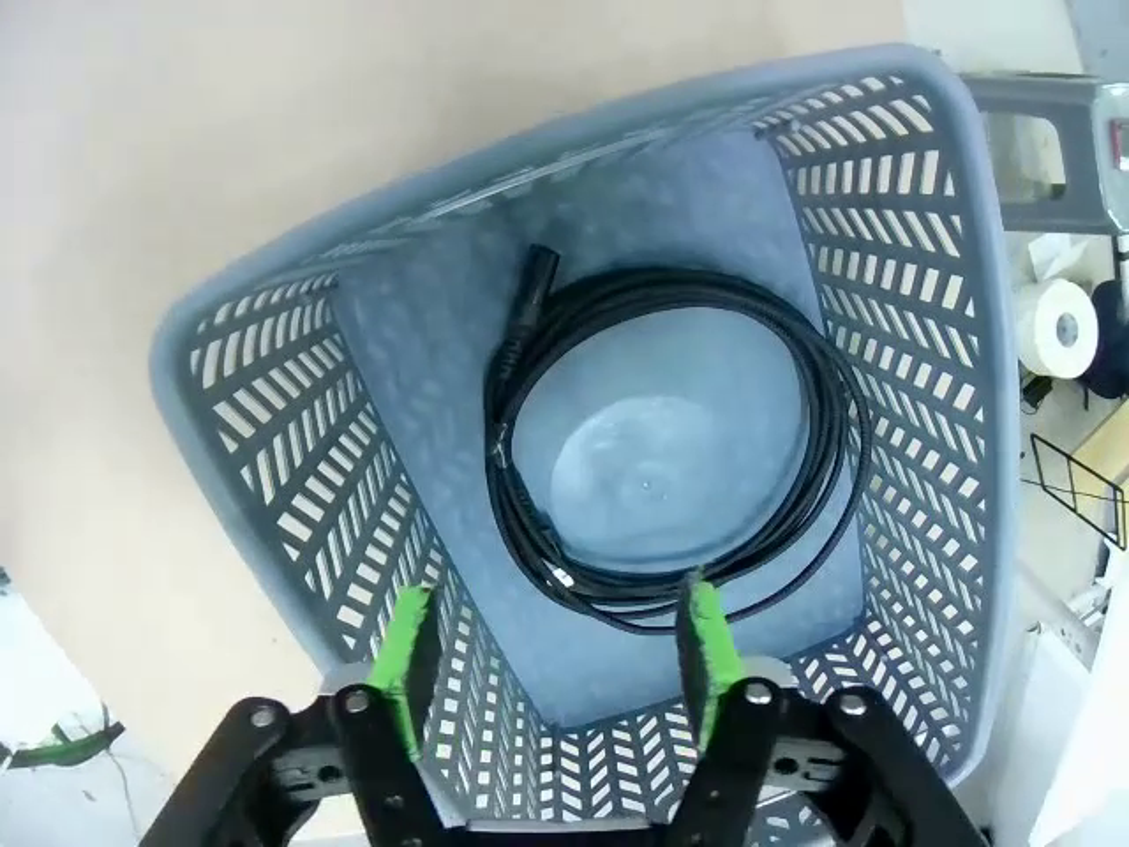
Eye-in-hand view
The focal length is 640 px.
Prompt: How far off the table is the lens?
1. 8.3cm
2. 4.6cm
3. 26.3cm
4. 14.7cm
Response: 3

